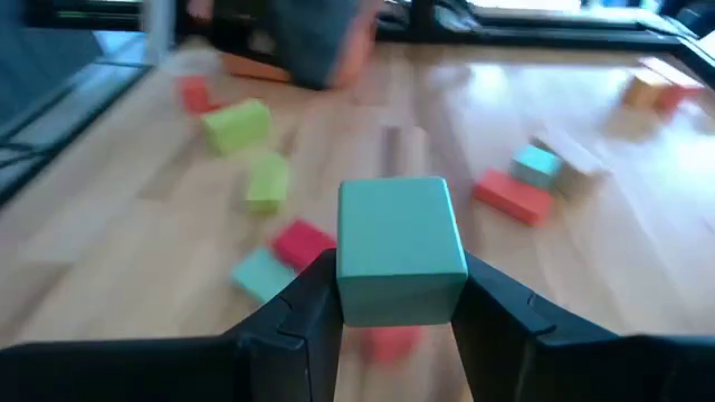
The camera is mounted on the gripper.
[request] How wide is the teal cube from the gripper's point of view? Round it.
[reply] About 0.03 m
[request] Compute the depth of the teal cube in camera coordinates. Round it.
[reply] About 0.08 m
